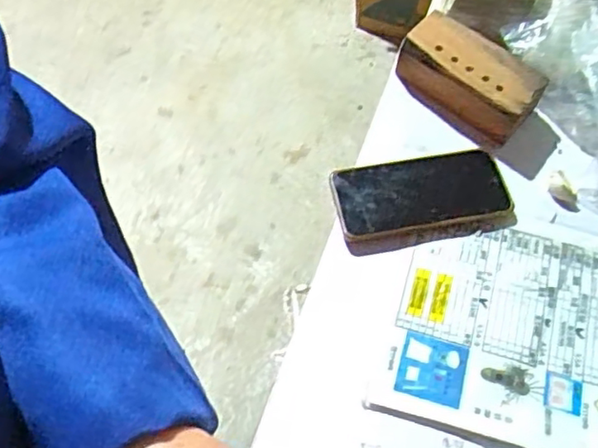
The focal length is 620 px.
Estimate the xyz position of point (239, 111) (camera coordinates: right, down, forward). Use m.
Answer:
(-0.149, -0.283, 1.555)

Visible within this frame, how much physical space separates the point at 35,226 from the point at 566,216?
46.9 centimetres

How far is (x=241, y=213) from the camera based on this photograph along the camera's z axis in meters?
1.47

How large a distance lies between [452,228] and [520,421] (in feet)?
0.57

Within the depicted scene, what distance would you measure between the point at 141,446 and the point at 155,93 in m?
1.53

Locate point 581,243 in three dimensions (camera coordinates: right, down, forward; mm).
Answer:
(257, 18, 555)

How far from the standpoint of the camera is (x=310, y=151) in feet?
4.85

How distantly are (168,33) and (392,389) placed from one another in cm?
139.5

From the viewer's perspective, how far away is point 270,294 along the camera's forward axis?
1335 millimetres

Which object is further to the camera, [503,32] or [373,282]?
[503,32]

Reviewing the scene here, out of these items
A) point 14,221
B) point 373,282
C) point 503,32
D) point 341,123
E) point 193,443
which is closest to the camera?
point 193,443

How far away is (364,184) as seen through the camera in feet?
1.89

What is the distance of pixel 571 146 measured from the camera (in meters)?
0.61

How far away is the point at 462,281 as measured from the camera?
1.776 feet

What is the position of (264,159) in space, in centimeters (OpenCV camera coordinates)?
(-8.3, -15.5, 149.9)

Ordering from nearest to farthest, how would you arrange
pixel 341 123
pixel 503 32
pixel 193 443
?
1. pixel 193 443
2. pixel 503 32
3. pixel 341 123

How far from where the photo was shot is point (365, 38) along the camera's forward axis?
1660mm

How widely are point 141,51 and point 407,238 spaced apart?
1.33m

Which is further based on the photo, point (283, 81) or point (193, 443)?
point (283, 81)

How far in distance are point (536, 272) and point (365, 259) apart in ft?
0.50

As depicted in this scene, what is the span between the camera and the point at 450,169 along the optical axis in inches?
23.10

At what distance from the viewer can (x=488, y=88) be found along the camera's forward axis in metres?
0.58

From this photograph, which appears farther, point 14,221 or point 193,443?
point 14,221
